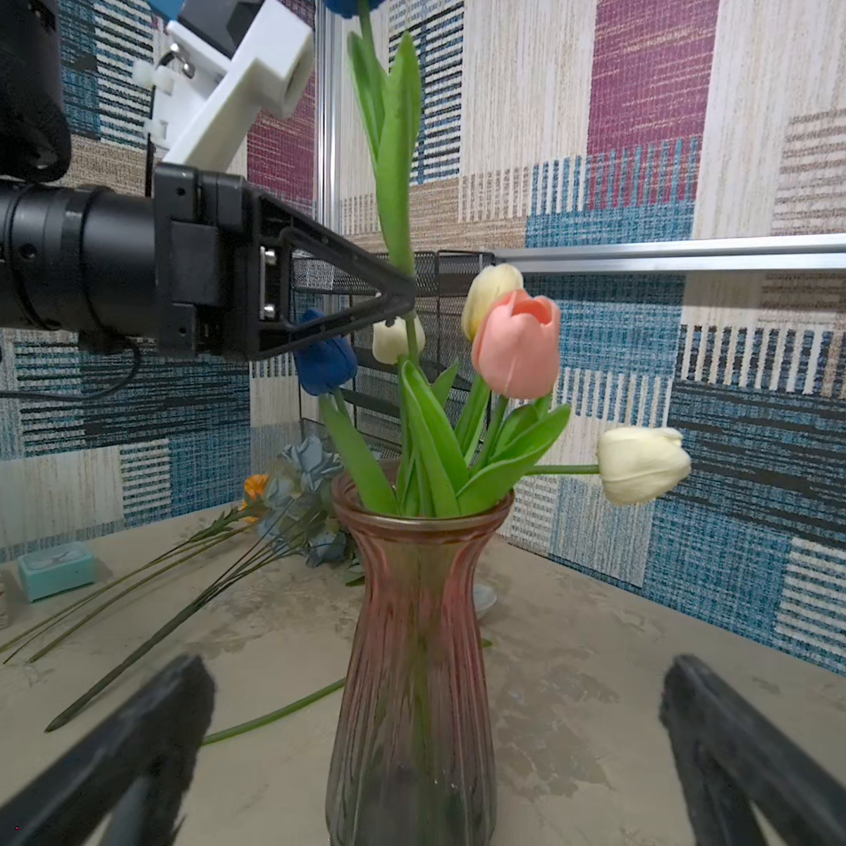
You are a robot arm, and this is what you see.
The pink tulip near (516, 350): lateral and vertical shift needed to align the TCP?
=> 1.2 inches right, 1.1 inches up
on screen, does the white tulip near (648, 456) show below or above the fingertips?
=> above
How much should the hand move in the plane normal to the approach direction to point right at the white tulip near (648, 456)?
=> 4.4 inches right, 1.6 inches down
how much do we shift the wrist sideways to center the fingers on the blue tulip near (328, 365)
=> 2.1 inches left
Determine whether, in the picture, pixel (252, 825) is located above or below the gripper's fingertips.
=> below
